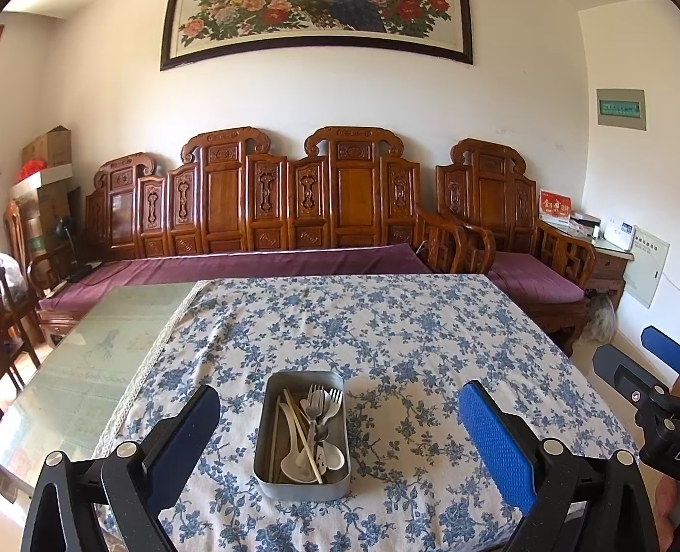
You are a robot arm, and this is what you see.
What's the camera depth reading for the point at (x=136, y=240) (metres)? Roughly 1.50 meters from the viewpoint.
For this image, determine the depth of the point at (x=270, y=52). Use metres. It's about 1.28 meters away.
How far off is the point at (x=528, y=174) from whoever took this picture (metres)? About 1.57 meters.
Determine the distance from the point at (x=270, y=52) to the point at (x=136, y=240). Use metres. The distance is about 1.34 meters.
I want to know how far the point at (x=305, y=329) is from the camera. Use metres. I'd estimate 0.68 meters.
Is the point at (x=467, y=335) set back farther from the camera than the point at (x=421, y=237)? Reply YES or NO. NO
